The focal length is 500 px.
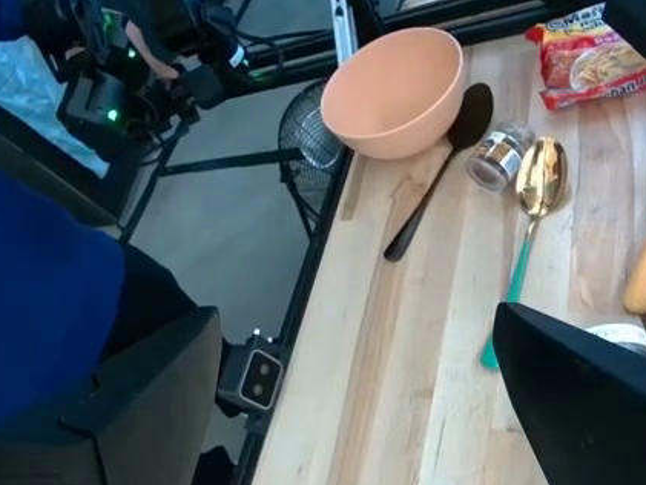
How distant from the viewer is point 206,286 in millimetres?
1849

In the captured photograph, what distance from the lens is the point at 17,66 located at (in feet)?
6.625

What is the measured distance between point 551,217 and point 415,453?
8.70 inches

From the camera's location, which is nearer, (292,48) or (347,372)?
(347,372)

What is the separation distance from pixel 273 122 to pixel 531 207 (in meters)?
1.915

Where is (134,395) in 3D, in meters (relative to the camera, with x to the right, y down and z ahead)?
(-0.025, 0.021, 0.067)

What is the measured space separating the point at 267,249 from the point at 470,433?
1.478m

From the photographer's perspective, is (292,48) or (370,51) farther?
(292,48)

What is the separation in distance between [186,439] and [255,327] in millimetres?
1572

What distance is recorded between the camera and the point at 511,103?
503 millimetres

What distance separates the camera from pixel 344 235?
0.514m

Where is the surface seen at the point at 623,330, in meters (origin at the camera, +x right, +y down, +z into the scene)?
(0.186, 0.054, 0.306)

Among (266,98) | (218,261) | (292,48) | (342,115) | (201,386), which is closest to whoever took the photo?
(201,386)

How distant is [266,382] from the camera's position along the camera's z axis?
0.432 metres

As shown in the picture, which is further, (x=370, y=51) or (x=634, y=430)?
(x=370, y=51)

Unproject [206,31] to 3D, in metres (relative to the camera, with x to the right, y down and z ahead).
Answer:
(-0.161, -0.291, 0.687)

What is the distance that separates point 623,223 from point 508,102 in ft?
0.595

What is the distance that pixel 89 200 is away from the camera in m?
2.175

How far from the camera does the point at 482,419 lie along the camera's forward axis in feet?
1.172

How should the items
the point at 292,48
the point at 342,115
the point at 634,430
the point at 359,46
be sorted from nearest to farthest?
the point at 634,430
the point at 342,115
the point at 359,46
the point at 292,48

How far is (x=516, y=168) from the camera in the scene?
0.427 meters

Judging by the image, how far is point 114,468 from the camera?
0.202ft

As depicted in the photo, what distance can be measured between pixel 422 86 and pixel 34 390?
489 millimetres
